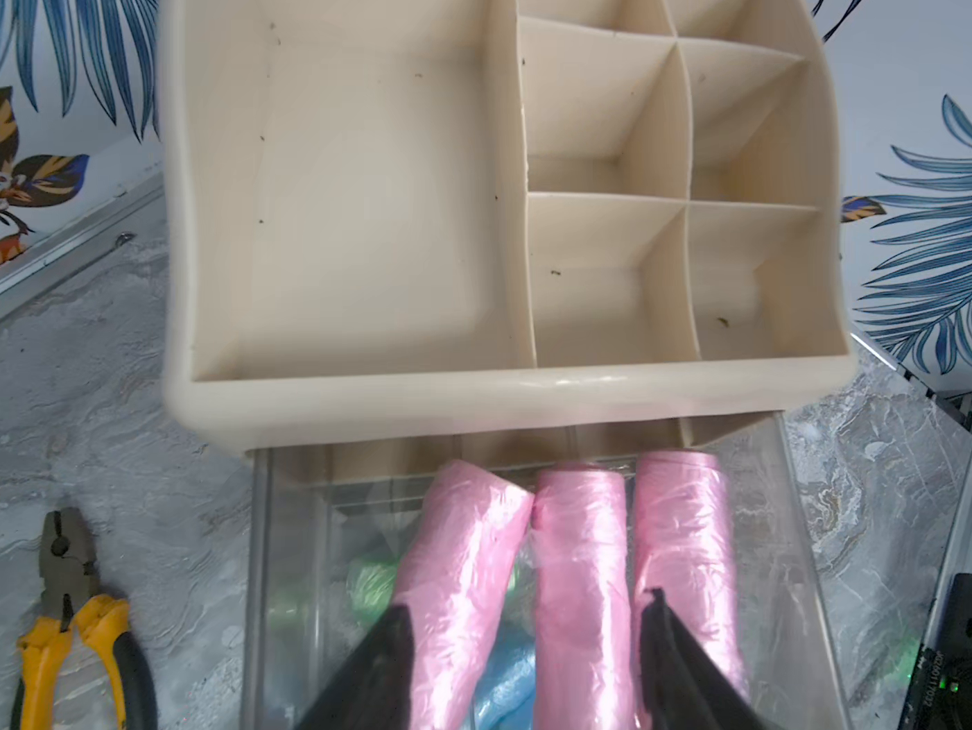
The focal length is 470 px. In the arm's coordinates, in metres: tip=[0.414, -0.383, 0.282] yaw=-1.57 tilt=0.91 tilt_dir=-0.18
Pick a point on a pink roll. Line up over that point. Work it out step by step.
Pink roll: pixel (455, 566)
Where the gripper would land: (486, 616)
Gap right in the image ~ -0.012 m
Gap up in the image ~ 0.015 m
Image right, in the arm's axes = (cos(yaw), sin(yaw)) = (cos(-1.57), sin(-1.57)) = (0.001, -1.000)
Image up, in the arm's axes = (-sin(yaw), cos(yaw)) = (1.000, 0.001)
Move = gap right * image right + gap up * image up = -0.012 * (0.001, -1.000) + 0.015 * (1.000, 0.001) = (0.015, 0.012) m
Goal = tip + move = (0.414, -0.383) + (0.015, 0.012) = (0.429, -0.371) m
Distance to move = sqrt(0.015**2 + 0.012**2) = 0.019 m
Lined up already (within 0.02 m)? 0.019 < 0.02, so yes
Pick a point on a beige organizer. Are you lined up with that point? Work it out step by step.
Beige organizer: pixel (432, 257)
Where the gripper would land: (486, 616)
Gap right in the image ~ -0.028 m
Gap up in the image ~ 0.106 m
Image right, in the arm's axes = (cos(yaw), sin(yaw)) = (cos(-1.57), sin(-1.57)) = (0.001, -1.000)
Image up, in the arm's axes = (-sin(yaw), cos(yaw)) = (1.000, 0.001)
Move = gap right * image right + gap up * image up = -0.028 * (0.001, -1.000) + 0.106 * (1.000, 0.001) = (0.106, 0.028) m
Goal = tip + move = (0.414, -0.383) + (0.106, 0.028) = (0.520, -0.355) m
Distance to move = sqrt(0.106**2 + 0.028**2) = 0.110 m
Lined up (within 0.02 m)? 0.110 >= 0.02, so no
